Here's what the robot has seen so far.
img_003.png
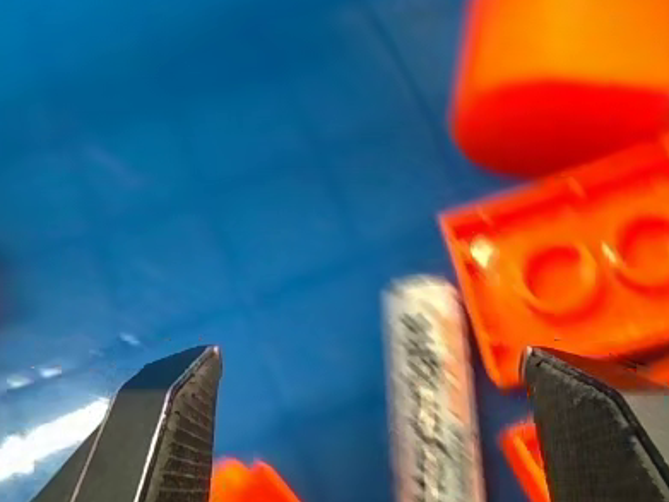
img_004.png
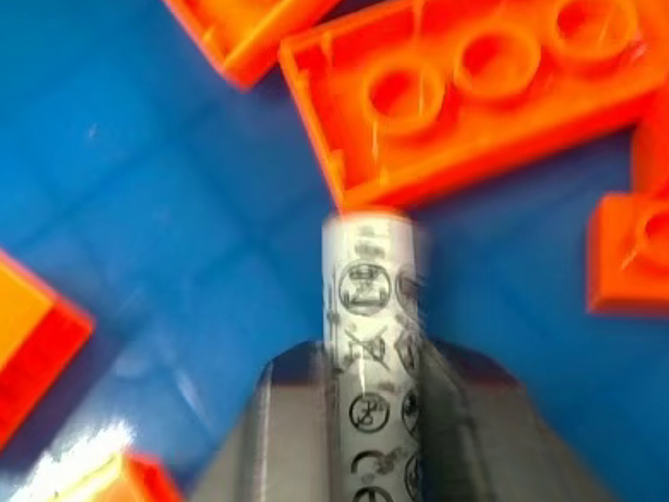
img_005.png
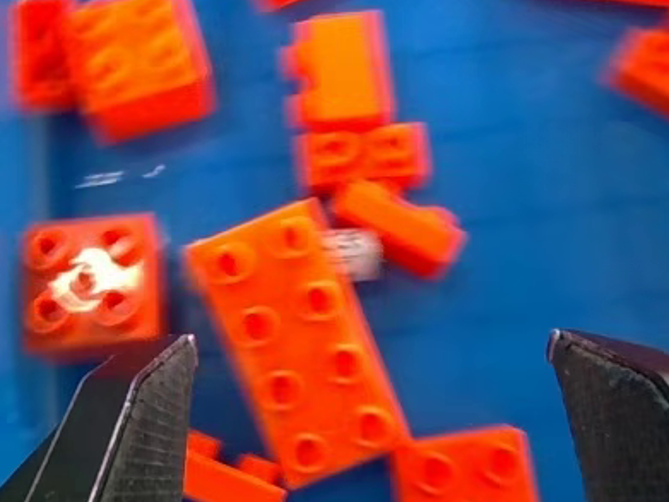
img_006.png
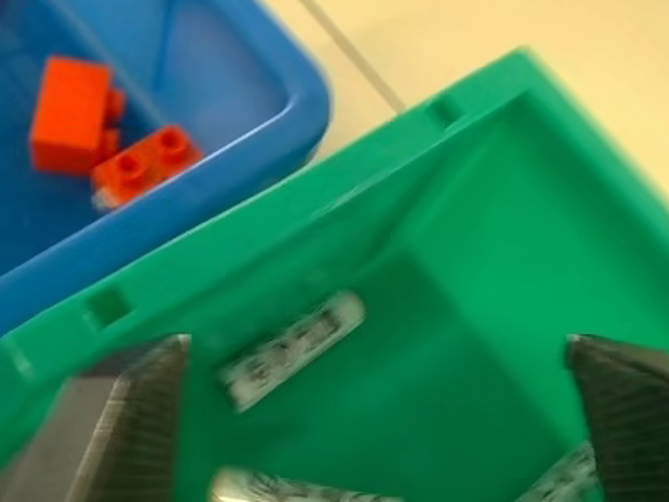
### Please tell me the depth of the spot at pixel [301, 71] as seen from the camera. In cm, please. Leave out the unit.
17.8

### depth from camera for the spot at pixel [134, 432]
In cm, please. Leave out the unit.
7.0

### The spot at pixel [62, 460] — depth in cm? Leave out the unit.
6.1

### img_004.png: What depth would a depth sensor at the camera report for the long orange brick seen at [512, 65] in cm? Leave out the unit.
11.2

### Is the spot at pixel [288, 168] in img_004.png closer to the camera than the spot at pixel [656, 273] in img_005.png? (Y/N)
Y

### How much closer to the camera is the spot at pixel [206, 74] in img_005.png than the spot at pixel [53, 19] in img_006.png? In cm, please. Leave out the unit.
5.4

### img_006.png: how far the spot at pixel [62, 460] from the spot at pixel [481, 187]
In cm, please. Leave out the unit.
16.6

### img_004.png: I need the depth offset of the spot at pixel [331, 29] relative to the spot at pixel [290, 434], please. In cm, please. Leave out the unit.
4.0

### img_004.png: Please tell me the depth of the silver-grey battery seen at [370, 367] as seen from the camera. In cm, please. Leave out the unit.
9.1

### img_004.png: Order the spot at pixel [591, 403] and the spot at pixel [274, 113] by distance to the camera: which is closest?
spot at pixel [591, 403]

